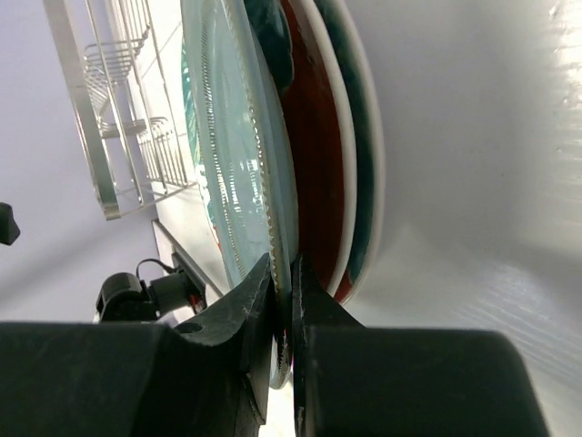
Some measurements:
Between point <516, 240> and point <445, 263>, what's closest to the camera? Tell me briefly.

Pretty sure it's point <516, 240>.

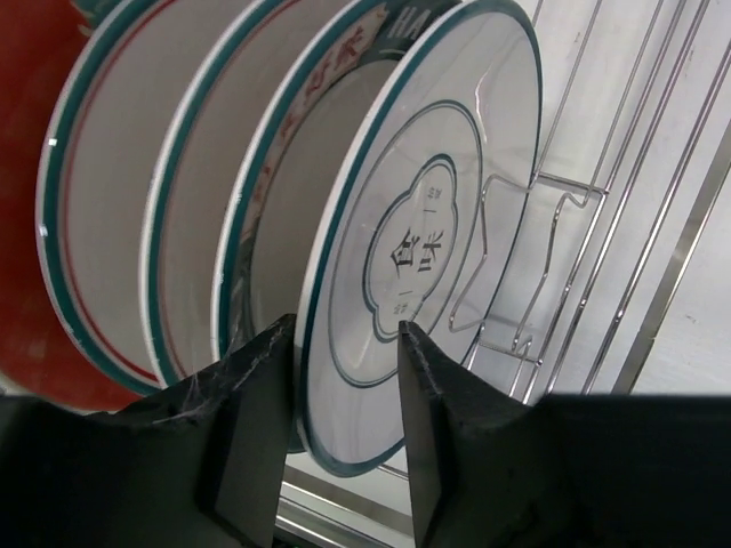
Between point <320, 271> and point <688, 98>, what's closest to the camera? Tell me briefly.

Pretty sure it's point <320, 271>.

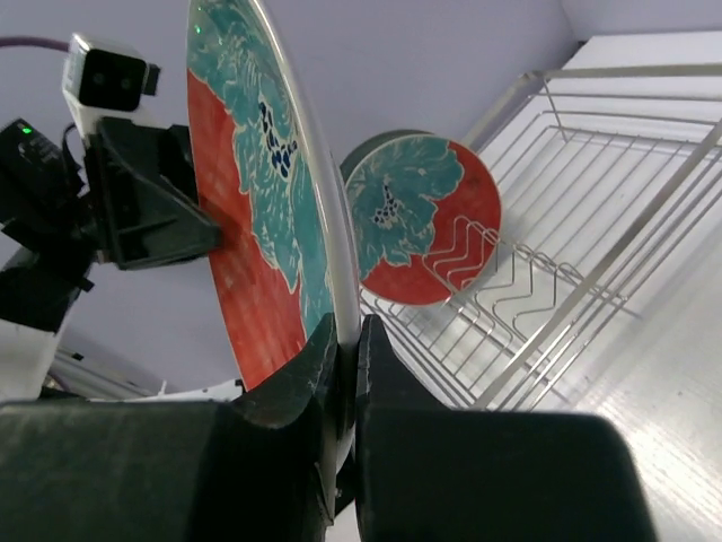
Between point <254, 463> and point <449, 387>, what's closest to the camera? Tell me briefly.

Pretty sure it's point <254, 463>.

